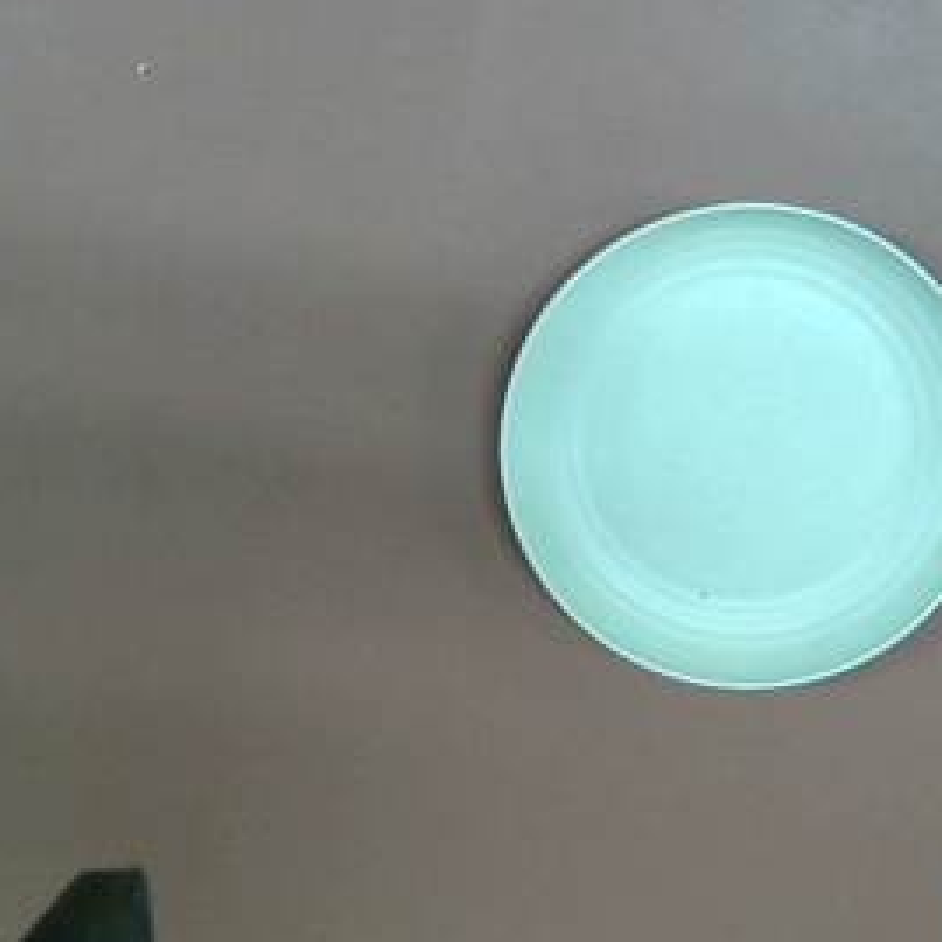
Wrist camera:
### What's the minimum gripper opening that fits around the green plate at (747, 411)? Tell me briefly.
Around 0.224 metres across.

